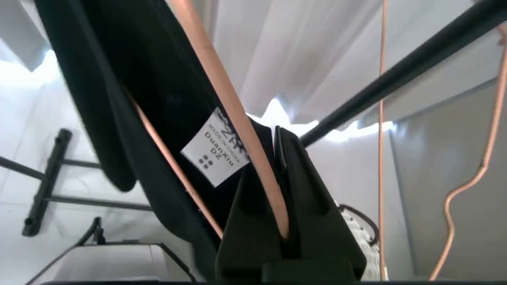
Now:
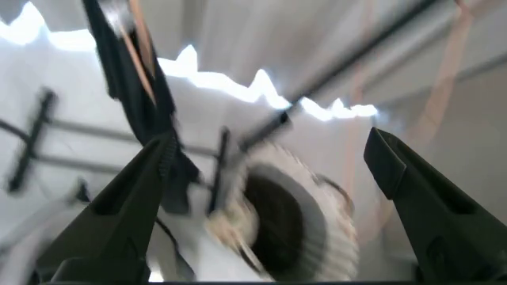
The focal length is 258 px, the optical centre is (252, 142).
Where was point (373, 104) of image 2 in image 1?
[391, 120]
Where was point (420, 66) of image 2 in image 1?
[437, 81]
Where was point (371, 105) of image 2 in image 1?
[390, 122]
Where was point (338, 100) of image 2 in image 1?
[355, 122]
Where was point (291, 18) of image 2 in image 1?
[300, 44]
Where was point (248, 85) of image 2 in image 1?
[261, 116]
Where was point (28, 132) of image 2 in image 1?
[44, 172]
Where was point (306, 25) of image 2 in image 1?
[316, 50]
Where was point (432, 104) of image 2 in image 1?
[454, 118]
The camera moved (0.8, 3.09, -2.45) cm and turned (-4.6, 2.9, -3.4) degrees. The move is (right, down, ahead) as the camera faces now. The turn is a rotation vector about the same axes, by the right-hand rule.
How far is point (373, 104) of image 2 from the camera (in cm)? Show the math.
Match in image 1: (391, 120)
Lens distortion: small
With the camera's turn undone = (391, 120) rotated by (4.6, -2.9, 3.4) degrees = (377, 108)
Disparity in x = 377 - 373 = 4 px, too small to triangulate
Depth by eye ~ 142.9 cm
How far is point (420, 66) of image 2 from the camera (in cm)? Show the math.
Match in image 1: (437, 81)
Lens distortion: small
With the camera's turn undone = (437, 81) rotated by (4.6, -2.9, 3.4) degrees = (425, 72)
Disparity in y = 72 - 66 = 6 px, too small to triangulate
Depth by eye ~ 104.2 cm
